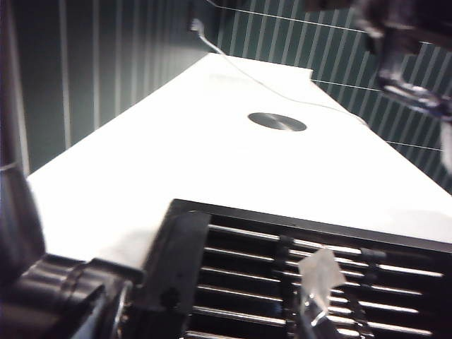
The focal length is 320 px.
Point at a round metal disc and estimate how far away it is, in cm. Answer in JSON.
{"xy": [277, 121], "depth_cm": 87.5}
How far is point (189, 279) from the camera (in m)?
0.286
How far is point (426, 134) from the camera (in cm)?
210.1
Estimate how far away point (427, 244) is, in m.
0.408
